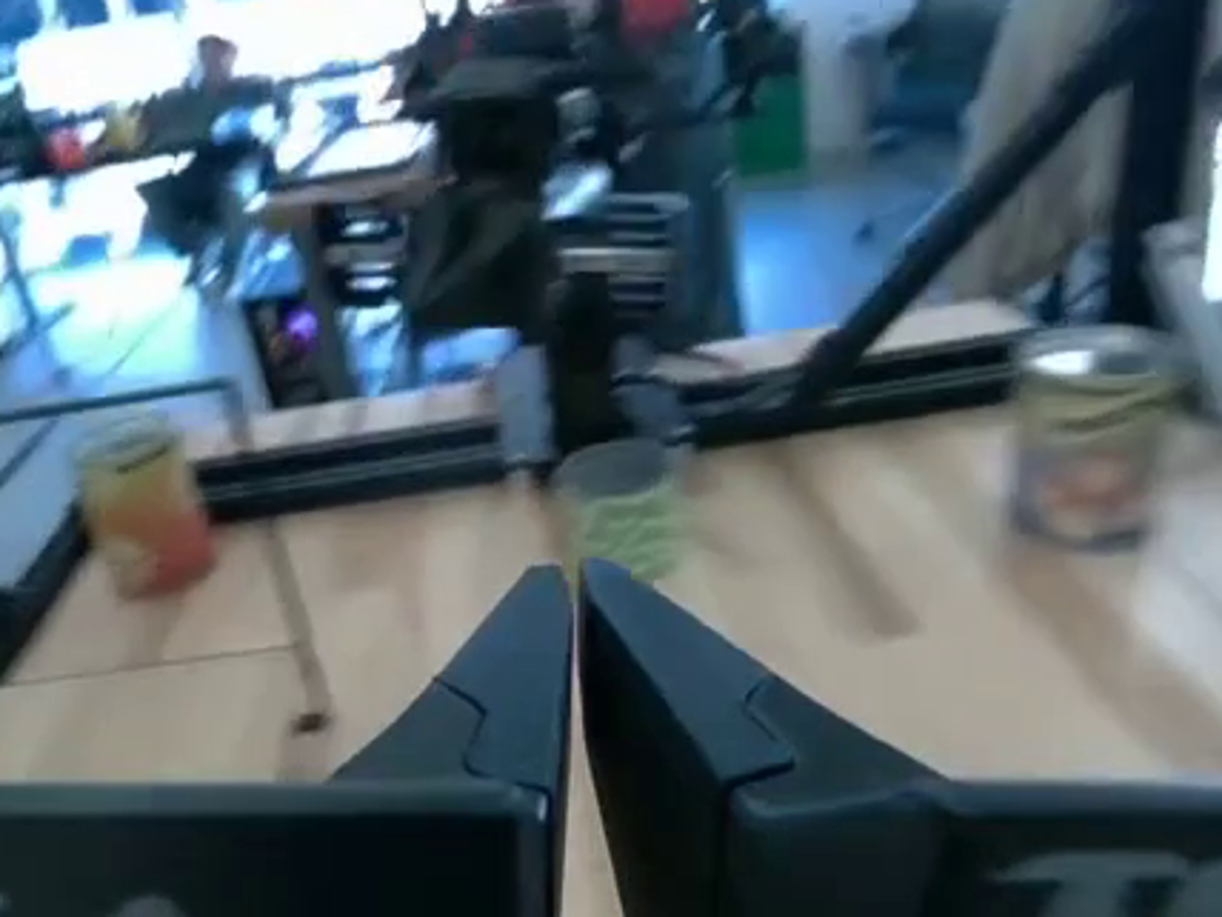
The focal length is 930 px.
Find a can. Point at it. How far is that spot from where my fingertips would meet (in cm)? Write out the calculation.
Where the fingertips would meet: at (566, 602), depth ≈ 11.0 cm
Can: at (1094, 372), depth ≈ 43.2 cm
Ahead = object depth - fingertip depth = 43.2 - 11.0 = 32.2 cm
Right of the fingertips ≈ 27.9 cm
Down from the fingertips ≈ -5.1 cm
Total distance = √(ahead² + right² + down²) = √(32.2² + 27.9² + (-5.1)²) = 42.9 cm
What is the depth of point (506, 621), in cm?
8.8
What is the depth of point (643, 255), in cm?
43.3
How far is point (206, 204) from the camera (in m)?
3.321
